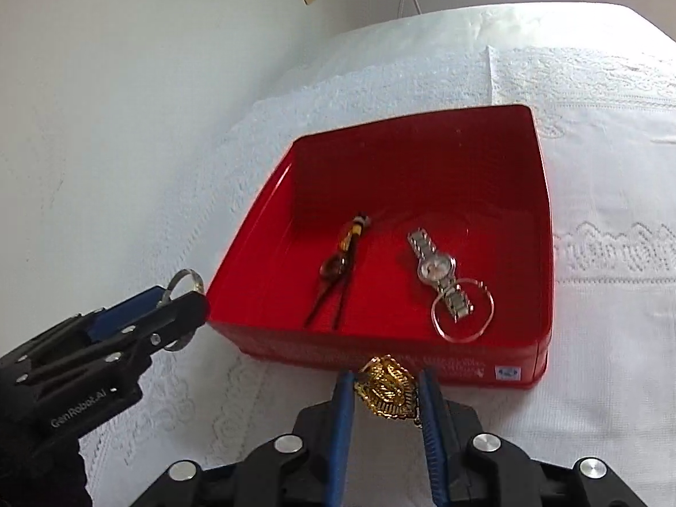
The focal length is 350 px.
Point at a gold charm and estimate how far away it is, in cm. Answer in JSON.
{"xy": [387, 388], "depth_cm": 12.4}
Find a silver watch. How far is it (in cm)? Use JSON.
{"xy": [435, 266], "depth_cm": 27.2}
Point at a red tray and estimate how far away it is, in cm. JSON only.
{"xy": [460, 175], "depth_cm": 33.2}
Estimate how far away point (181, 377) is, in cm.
31.0
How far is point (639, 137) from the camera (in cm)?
28.6
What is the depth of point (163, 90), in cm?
54.4
